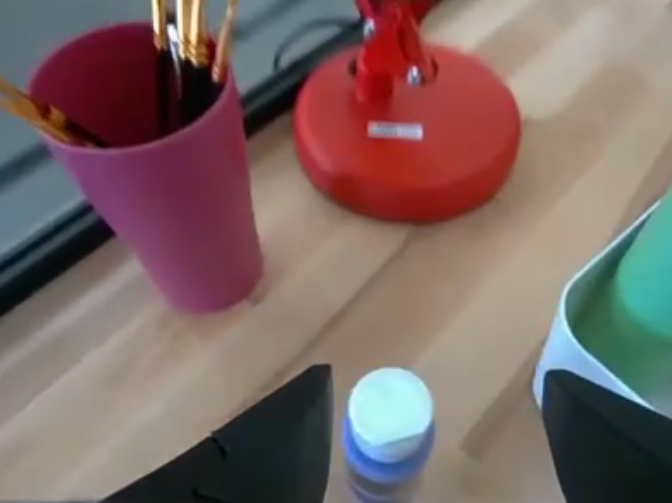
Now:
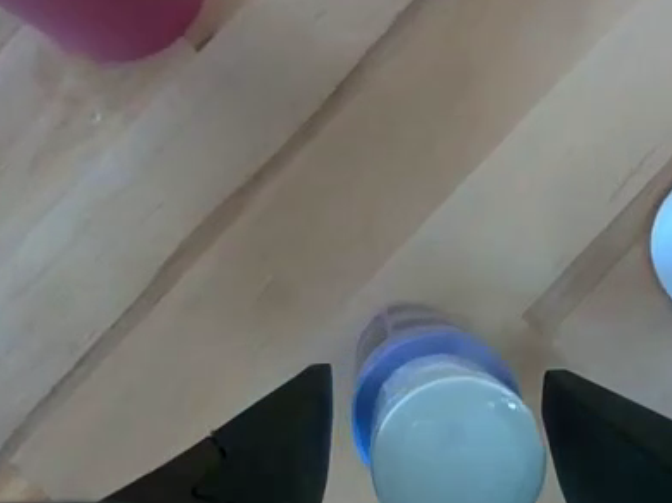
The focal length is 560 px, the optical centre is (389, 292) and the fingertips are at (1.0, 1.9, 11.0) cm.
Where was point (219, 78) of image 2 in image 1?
[265, 319]
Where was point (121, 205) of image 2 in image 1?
[199, 390]
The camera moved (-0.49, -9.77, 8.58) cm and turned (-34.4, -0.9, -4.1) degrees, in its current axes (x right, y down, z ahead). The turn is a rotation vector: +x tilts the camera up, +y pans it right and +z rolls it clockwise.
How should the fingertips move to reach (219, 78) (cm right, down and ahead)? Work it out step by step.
Match in image 1: (265, 319)
Lens distortion: small
With the camera's turn undone = (265, 319) rotated by (34.4, 0.9, 4.1) degrees = (265, -63)
Disparity in y = -63 − 78 = -141 px
Pixels from centre = -63 − 292 = -355 px
Depth = (focal length × move down − pixels from centre × move ahead) / disparity = (560 × (-9.77) − (-355) × 8.58) / (-141) = (-5471.2 − (-3045.9)) / (-141) = -2425.3 / (-141) = 17.2 cm
Right of the camera = (x − centre x) × depth / focal length = (219 − 389) × 17.2 / 560 = -5.2 cm
Down from the camera = (y − centre y) × depth / focal length = (78 − 292) × 17.2 / 560 = -6.6 cm
Offset = (right, down, depth) − fingertips = (-5.2, -6.6, 17.2) − (1.0, 1.9, 11.0) = (-6.2, -8.5, 6.2) cm
Would the fingertips close on that exact spot? no
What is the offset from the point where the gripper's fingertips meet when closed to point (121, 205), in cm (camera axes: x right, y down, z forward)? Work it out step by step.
Match in image 1: (199, 390)
Lens distortion: small
With the camera's turn undone = (199, 390) rotated by (34.4, 0.9, 4.1) degrees = (198, 22)
Disparity in y = 22 − 205 = -183 px
Pixels from centre = 22 − 292 = -270 px
Depth = (focal length × move down − pixels from centre × move ahead) / disparity = (560 × (-9.77) − (-270) × 8.58) / (-183) = (-5471.2 − (-2316.6)) / (-183) = -3154.6 / (-183) = 17.2 cm
Right of the camera = (x − centre x) × depth / focal length = (121 − 389) × 17.2 / 560 = -8.2 cm
Down from the camera = (y − centre y) × depth / focal length = (205 − 292) × 17.2 / 560 = -2.7 cm
Offset = (right, down, depth) − fingertips = (-8.2, -2.7, 17.2) − (1.0, 1.9, 11.0) = (-9.2, -4.6, 6.2) cm
Would the fingertips close on that exact spot? no
